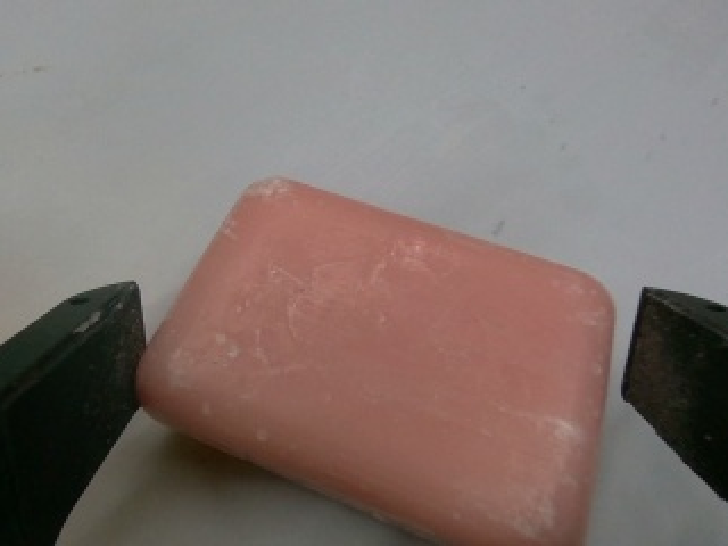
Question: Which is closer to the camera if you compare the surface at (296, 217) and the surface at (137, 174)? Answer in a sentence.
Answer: The surface at (296, 217) is closest.

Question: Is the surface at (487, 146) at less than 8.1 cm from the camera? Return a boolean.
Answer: false

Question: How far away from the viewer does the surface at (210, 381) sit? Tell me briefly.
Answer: Roughly 7.9 cm.

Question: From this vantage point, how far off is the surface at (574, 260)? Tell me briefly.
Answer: Maybe 12.6 cm.

